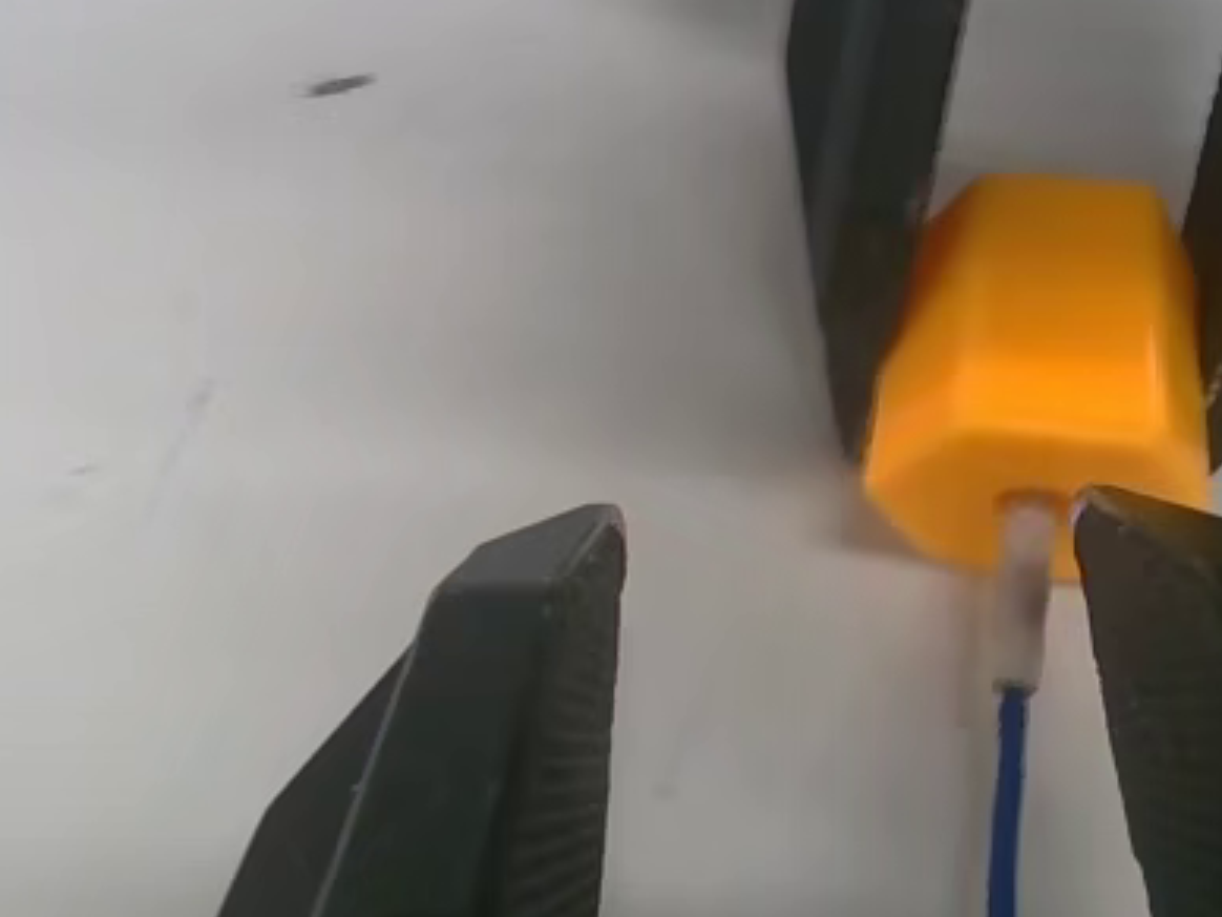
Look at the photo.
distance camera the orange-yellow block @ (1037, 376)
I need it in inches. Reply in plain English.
It's roughly 4.2 inches from the lens.

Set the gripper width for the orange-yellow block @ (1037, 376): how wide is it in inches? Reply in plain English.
1.1 inches or so.

